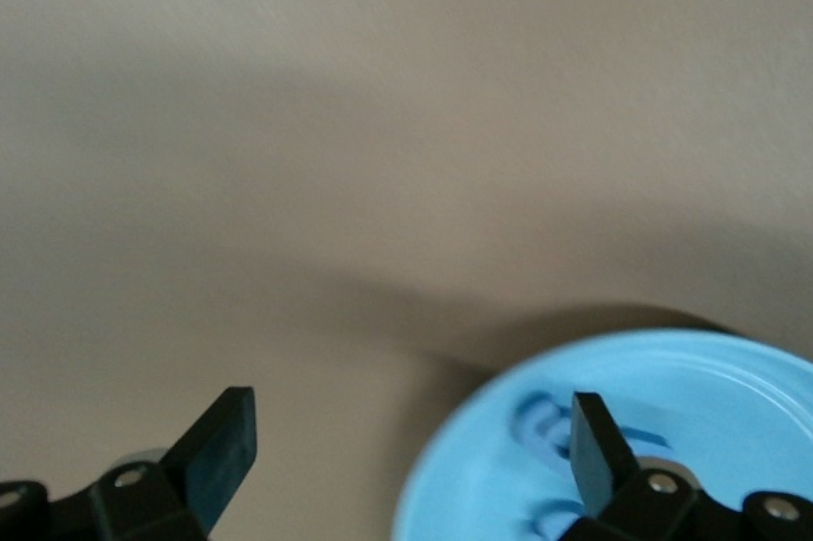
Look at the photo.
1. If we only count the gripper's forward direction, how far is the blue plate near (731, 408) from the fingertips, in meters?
Looks like 0.037 m.
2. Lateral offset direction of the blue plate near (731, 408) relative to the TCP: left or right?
Right, no doubt.
